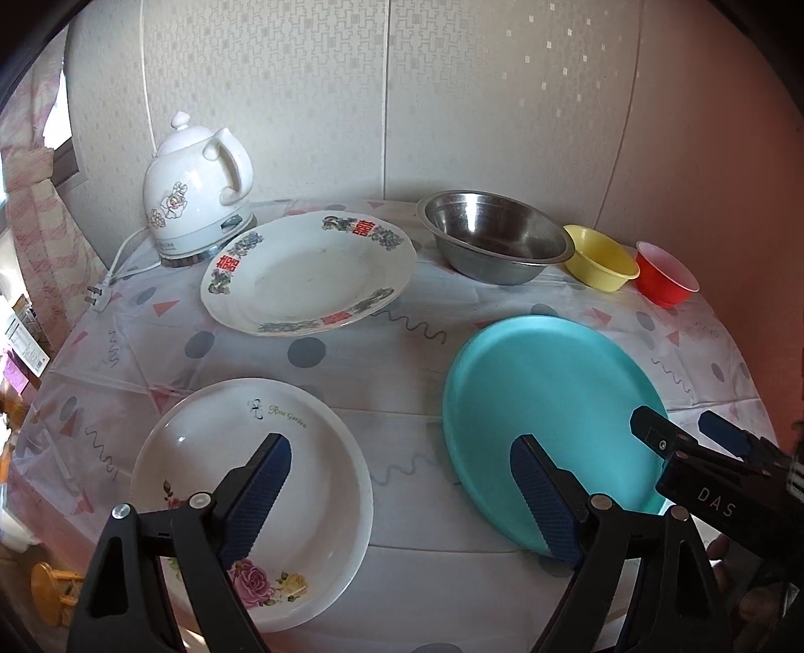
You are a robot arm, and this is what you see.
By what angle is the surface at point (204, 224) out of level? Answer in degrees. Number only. 89
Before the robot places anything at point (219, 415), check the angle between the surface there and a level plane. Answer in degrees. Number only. 52
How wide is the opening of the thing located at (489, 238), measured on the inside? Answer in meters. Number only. 0.15
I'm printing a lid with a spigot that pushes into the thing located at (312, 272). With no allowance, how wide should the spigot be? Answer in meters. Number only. 0.18
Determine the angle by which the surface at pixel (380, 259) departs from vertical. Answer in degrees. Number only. 52
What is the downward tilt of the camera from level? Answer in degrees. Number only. 45
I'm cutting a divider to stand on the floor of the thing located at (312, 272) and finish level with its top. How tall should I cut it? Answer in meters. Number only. 0.03
